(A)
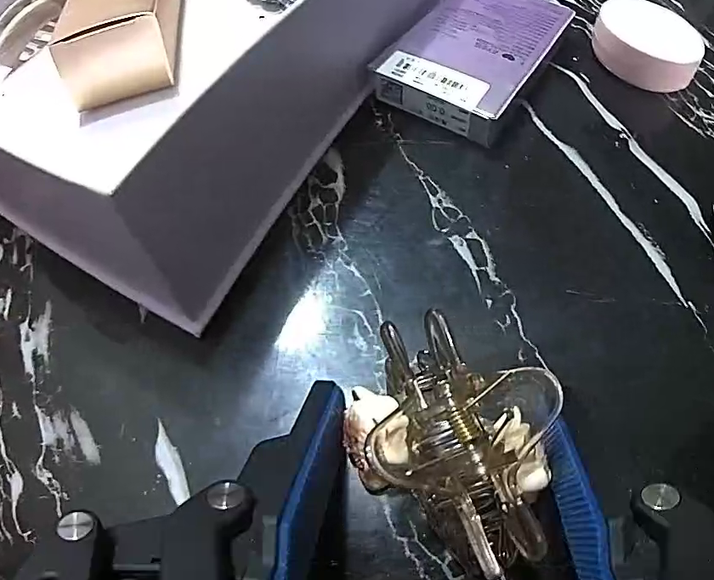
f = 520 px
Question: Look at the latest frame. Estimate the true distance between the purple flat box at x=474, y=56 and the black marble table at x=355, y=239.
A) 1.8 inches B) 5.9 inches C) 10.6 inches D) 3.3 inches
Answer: D)

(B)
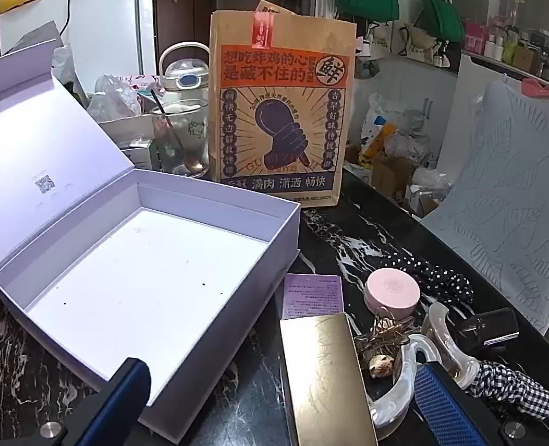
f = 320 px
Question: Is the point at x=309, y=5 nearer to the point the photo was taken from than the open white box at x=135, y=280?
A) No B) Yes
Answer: A)

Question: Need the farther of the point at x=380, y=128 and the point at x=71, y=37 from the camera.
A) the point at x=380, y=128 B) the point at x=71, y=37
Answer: A)

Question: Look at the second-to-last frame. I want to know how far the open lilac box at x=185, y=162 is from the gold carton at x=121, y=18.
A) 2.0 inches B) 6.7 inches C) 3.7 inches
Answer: C)

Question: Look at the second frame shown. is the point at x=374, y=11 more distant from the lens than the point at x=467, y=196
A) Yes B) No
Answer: A)

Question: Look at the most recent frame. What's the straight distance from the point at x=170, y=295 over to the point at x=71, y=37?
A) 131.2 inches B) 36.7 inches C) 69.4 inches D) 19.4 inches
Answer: B)

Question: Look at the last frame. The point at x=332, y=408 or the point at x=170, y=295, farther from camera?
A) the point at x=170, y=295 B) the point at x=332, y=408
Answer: A)

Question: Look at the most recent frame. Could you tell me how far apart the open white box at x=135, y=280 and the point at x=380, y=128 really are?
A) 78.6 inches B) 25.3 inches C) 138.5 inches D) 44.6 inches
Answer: A)

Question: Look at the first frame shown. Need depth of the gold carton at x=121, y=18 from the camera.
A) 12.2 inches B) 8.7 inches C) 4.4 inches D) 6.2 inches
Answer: D)

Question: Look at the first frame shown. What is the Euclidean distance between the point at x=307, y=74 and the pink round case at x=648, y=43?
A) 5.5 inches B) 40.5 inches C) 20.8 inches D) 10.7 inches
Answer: A)

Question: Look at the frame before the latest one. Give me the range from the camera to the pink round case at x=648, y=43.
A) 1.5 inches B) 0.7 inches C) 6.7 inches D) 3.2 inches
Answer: C)

